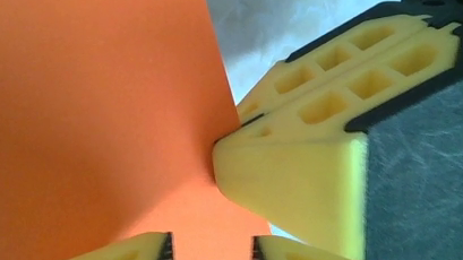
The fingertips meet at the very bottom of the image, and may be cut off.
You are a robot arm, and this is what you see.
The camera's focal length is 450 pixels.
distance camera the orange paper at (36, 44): 9.0 centimeters.
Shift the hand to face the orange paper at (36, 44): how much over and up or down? Approximately 3.6 centimeters to the left and 4.1 centimeters up.
